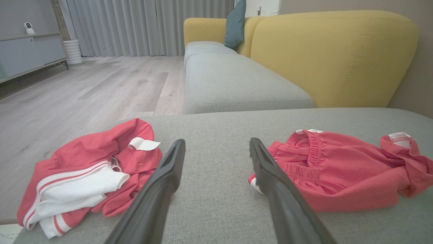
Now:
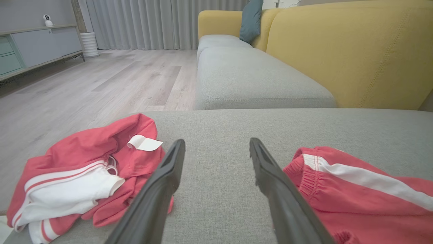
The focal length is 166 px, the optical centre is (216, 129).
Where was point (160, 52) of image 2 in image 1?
[146, 58]
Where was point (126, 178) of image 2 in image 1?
[131, 174]
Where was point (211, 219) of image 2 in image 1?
[206, 204]
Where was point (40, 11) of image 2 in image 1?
[20, 17]
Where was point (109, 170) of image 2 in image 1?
[113, 168]
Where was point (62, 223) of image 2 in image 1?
[74, 217]
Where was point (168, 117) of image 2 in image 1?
[162, 121]
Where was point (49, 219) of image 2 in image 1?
[61, 214]
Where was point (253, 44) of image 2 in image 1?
[238, 51]
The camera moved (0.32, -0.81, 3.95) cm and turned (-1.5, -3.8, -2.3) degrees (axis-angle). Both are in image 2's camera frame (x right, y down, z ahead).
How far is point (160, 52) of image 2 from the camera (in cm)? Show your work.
Match in image 1: (146, 58)
Lens distortion: small
Corrected for the turn = (146, 58) rotated by (1.5, 3.8, 2.3) degrees = (161, 52)
Shift in x = 161 − 160 = 1 px, too small to triangulate
Estimated depth ≈ 319.1 cm
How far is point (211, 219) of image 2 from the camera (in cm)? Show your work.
Match in image 1: (206, 204)
Lens distortion: small
Corrected for the turn = (206, 204) rotated by (1.5, 3.8, 2.3) degrees = (214, 198)
Shift in y = 198 − 219 = -21 px
Pixels from centre = 198 − 129 = 69 px
Depth = (focal length × move down − pixels from centre × move ahead) / shift = (166 × (-0.81) − 69 × 3.95) / (-21) = (-134.46 − 272.55) / (-21) = -407.01 / (-21) = 19.4 cm
